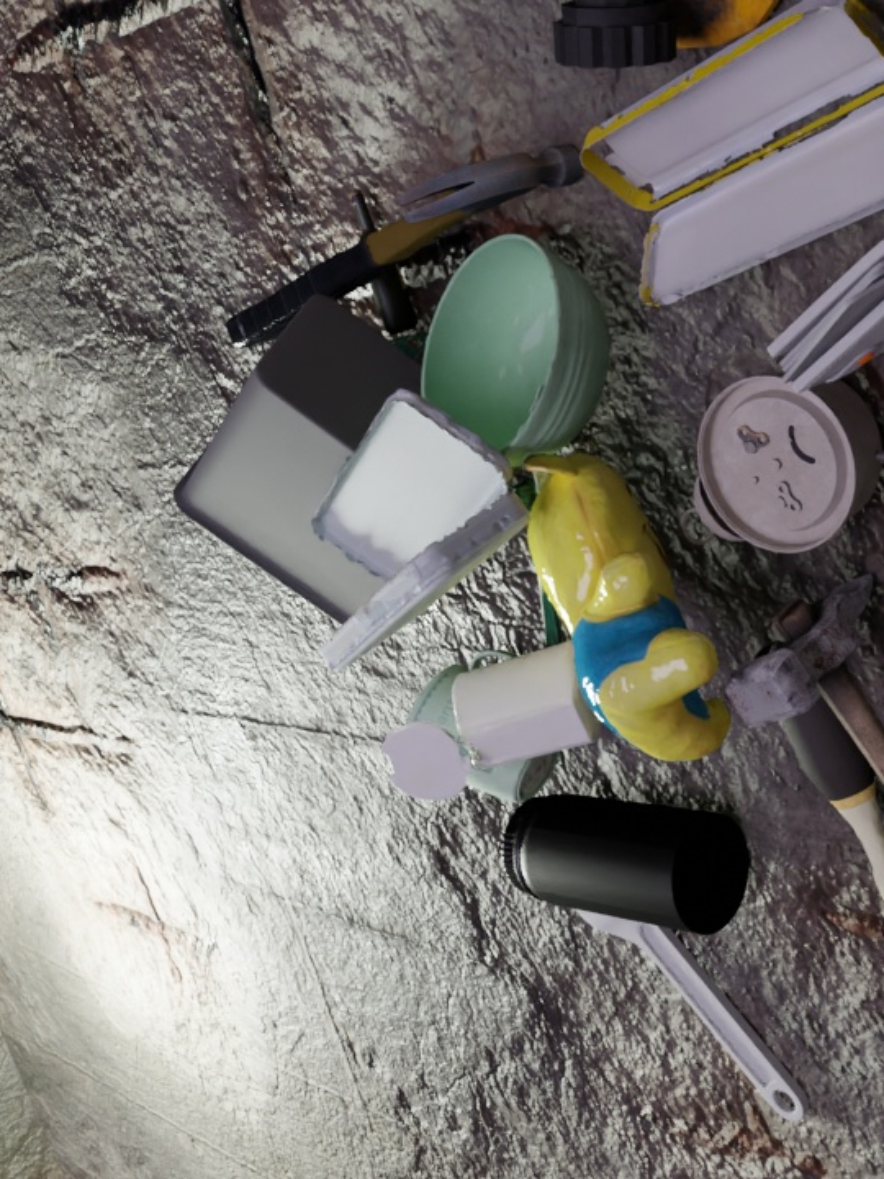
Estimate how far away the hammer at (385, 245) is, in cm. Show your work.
Opposite edges: (226, 323), (573, 146)
True size across the line of sight ≈ 26.5 cm
Size in pixels = sqrt((573 - 226)^2 + (323 - 146)^2) = 390 px
Focal length ≈ 1500 px
Depth = focal length * true size / size in pixels = 1500 * 26.5 / 390 = 101.9 cm
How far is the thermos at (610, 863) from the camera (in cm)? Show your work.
Opposite edges: (502, 839), (749, 877)
True size across the line of sight ≈ 18.7 cm
Size in pixels = sqrt((749 - 502)^2 + (877 - 839)^2) = 250 px
Depth = focal length * true size / size in pixels = 1500 * 18.7 / 250 = 112.2 cm
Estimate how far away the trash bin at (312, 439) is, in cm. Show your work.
Opposite edges: (404, 349), (254, 564)
True size across the line of sight ≈ 19.1 cm
Size in pixels = sqrt((404 - 254)^2 + (564 - 349)^2) = 262 px
Depth = focal length * true size / size in pixels = 1500 * 19.1 / 262 = 109.4 cm
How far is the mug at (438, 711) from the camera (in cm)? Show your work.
Opposite edges: (448, 666), (519, 804)
True size across the line of sight ≈ 12.2 cm
Size in pixels = sqrt((519 - 448)^2 + (804 - 666)^2) = 155 px
Depth = focal length * true size / size in pixels = 1500 * 12.2 / 155 = 118.1 cm
